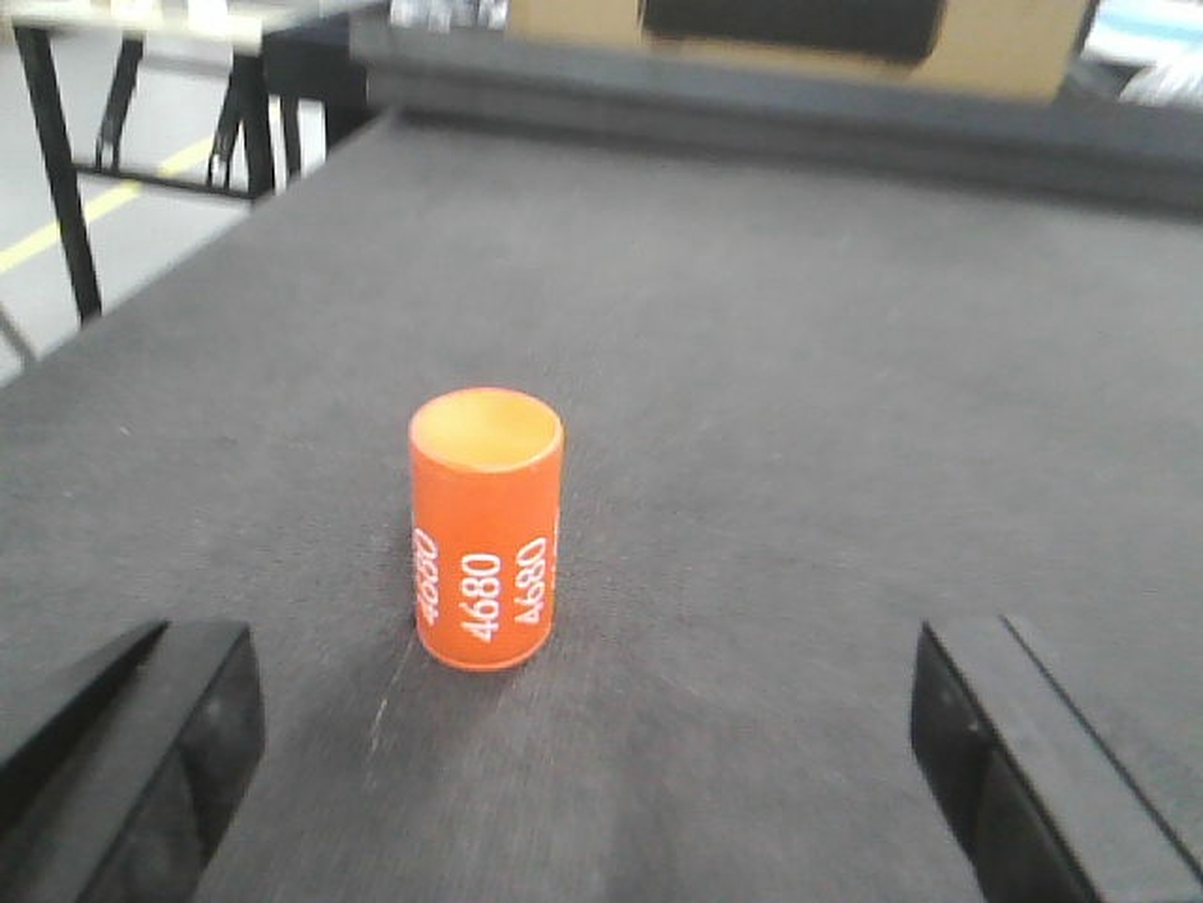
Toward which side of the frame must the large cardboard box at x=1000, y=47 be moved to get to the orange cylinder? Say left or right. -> left
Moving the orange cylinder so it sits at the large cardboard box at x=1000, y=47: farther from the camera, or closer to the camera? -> farther
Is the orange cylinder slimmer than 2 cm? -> nope
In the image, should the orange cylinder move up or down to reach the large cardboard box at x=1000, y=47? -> up
